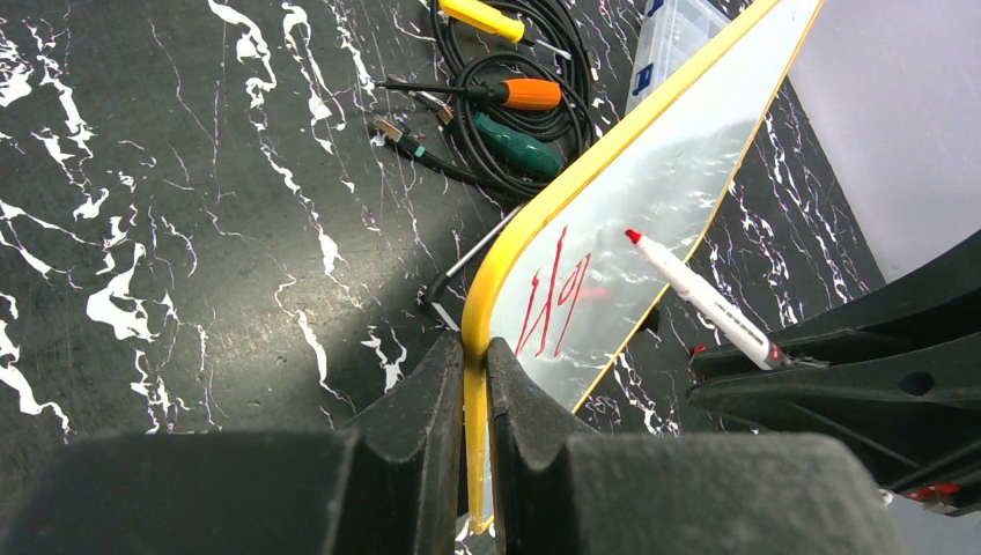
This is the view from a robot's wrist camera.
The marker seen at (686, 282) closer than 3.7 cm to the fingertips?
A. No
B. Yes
A

